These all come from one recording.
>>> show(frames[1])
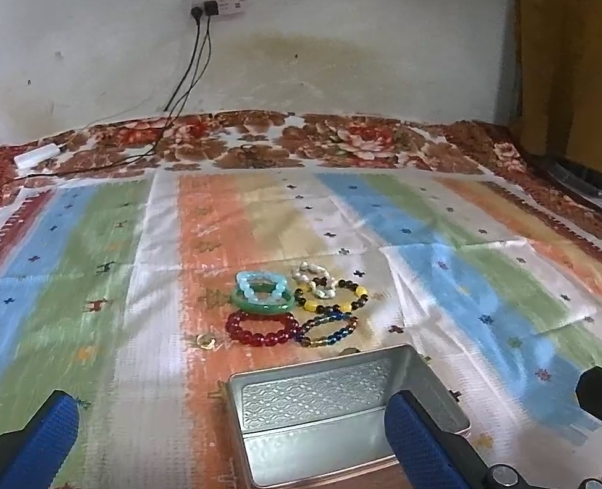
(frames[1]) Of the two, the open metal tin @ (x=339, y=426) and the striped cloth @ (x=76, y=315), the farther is the striped cloth.
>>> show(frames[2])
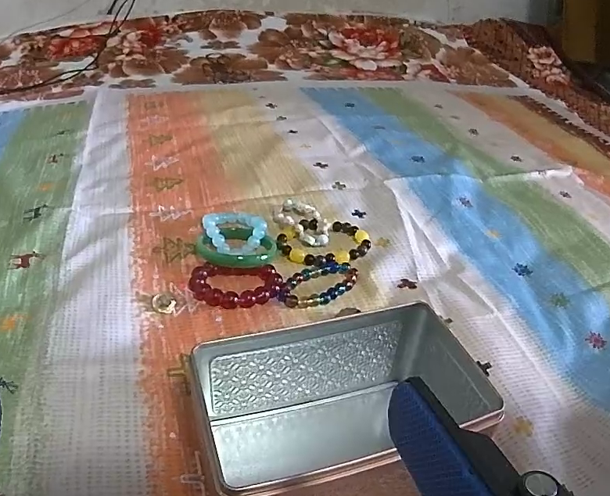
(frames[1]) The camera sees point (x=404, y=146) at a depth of 1127 mm.
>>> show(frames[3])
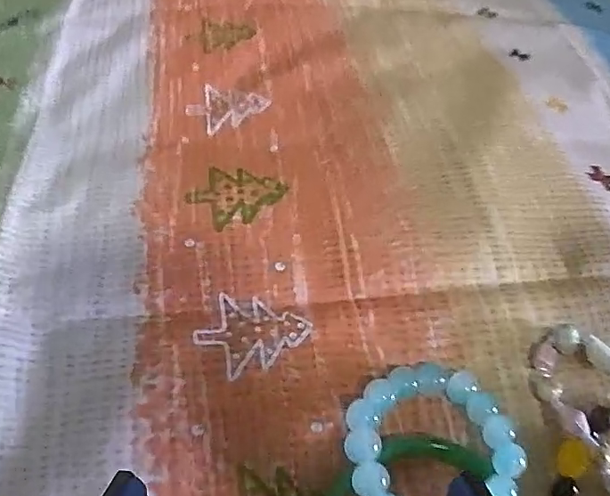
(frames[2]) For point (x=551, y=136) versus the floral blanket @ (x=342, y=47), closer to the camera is point (x=551, y=136).
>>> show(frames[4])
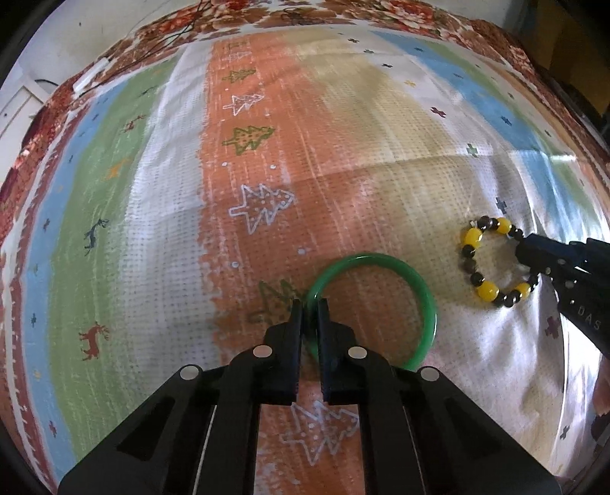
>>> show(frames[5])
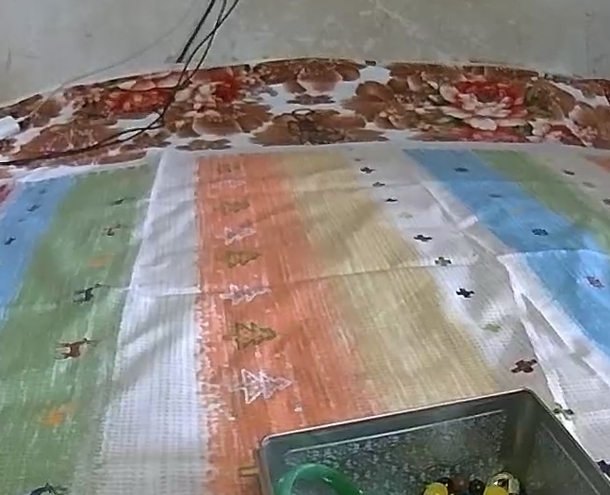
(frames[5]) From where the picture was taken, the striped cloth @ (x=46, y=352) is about 423 mm away.
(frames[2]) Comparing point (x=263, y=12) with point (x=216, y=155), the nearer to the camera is point (x=216, y=155).
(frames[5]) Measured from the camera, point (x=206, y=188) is 750 mm away.
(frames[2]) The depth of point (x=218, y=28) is 1044 mm.
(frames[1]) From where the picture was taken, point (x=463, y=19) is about 1166 mm away.
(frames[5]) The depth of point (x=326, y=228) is 629 mm.
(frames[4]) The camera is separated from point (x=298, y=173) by 152 mm.
